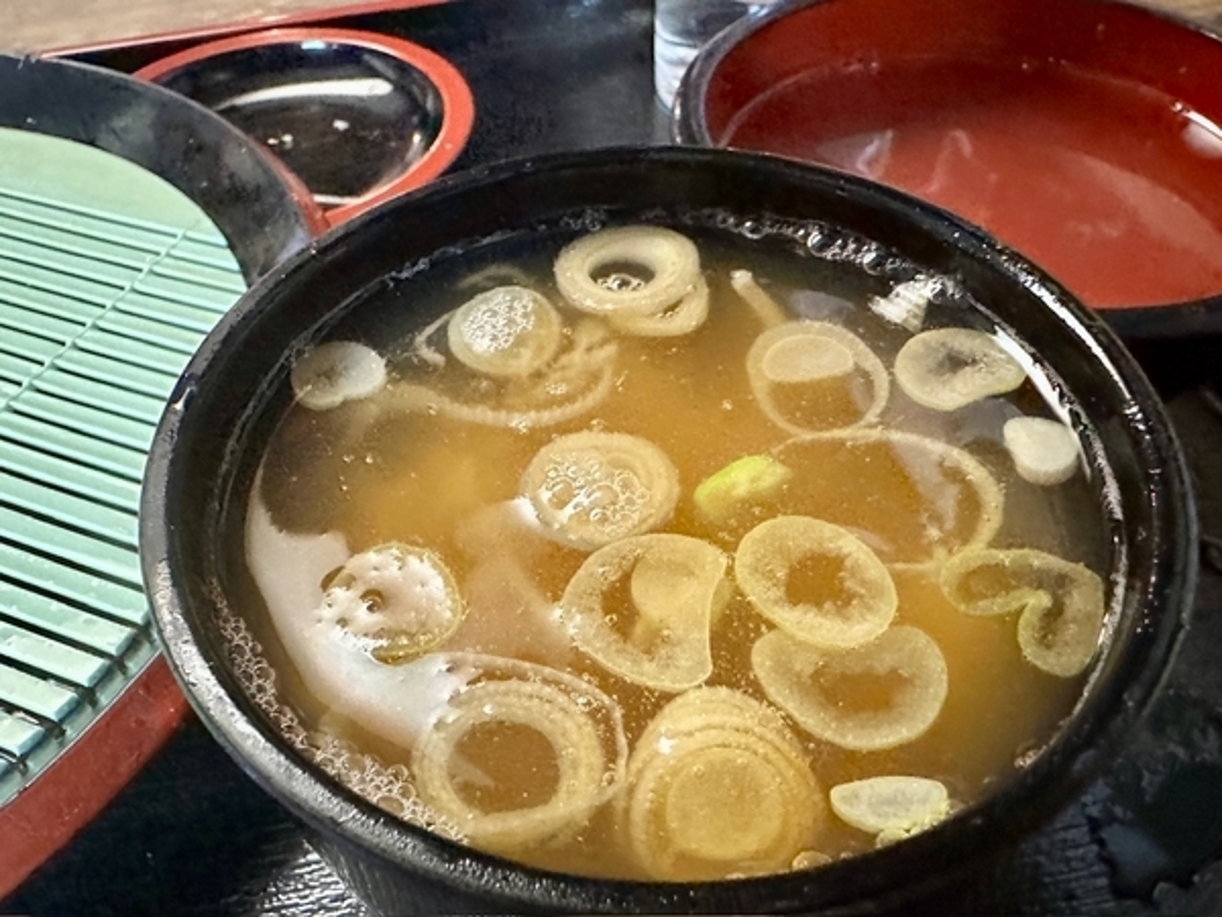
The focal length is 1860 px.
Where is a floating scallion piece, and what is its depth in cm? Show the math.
Position in the image: (915, 506)
Opposite edges: (776, 457), (1001, 518)
Apparent span = √((1001 - 776)² + (518 - 457)²) = 233 px
Physical span ≈ 2.4 cm
Distance from the camera = focal length · physical span / apparent span = 1860 · 2.4 / 233 = 19.2 cm
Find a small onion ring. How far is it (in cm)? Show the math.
Position in the image: (919, 479)
Opposite edges: (774, 453), (1005, 506)
Apparent span = √((1005 - 774)² + (506 - 453)²) = 237 px
Physical span ≈ 2.4 cm
Distance from the camera = focal length · physical span / apparent span = 1860 · 2.4 / 237 = 18.8 cm
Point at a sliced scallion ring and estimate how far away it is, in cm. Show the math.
Position in the image: (520, 714)
Opposite edges: (418, 789), (620, 724)
Apparent span = √((620 - 418)² + (789 - 724)²) = 212 px
Physical span ≈ 1.9 cm
Distance from the camera = focal length · physical span / apparent span = 1860 · 1.9 / 212 = 16.7 cm
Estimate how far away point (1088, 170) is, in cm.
26.2
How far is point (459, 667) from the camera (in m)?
0.175
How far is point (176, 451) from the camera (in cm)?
17.2
